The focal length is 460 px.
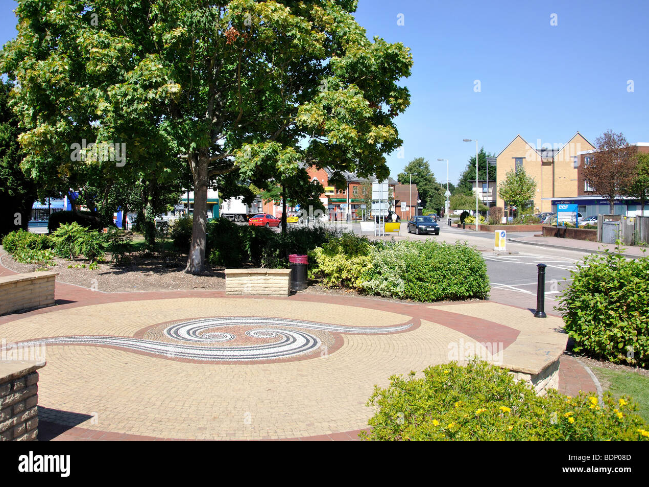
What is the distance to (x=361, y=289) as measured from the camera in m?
13.8

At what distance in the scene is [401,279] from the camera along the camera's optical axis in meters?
12.7

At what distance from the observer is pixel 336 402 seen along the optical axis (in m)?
5.58

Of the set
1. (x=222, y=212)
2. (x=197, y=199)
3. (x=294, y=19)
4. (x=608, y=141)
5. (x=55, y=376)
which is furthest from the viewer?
(x=222, y=212)

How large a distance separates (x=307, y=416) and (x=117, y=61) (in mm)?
11558

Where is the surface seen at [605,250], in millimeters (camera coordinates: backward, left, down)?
(-7528, -4608, 118)

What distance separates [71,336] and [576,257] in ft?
77.6

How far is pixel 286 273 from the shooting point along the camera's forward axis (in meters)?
13.1

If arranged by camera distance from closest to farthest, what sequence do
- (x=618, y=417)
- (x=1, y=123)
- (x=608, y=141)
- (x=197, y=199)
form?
1. (x=618, y=417)
2. (x=197, y=199)
3. (x=1, y=123)
4. (x=608, y=141)

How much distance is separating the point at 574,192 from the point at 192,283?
211 ft

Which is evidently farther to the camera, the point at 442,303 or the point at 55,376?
the point at 442,303

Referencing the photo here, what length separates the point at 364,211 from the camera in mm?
73747

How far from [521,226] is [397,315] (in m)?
40.9

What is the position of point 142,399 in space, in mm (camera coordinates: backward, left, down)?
(-5521, 2182, 1870)

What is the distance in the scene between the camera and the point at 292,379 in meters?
6.39

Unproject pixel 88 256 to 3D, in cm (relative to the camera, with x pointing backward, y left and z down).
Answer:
(-1755, 900, 51)

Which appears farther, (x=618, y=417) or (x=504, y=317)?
(x=504, y=317)

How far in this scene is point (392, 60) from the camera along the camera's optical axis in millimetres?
13820

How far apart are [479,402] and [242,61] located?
1291cm

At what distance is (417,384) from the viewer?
4265 mm

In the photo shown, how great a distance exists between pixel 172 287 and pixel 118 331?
17.9ft

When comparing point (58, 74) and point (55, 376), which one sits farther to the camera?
point (58, 74)

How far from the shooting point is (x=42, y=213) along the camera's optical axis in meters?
52.6
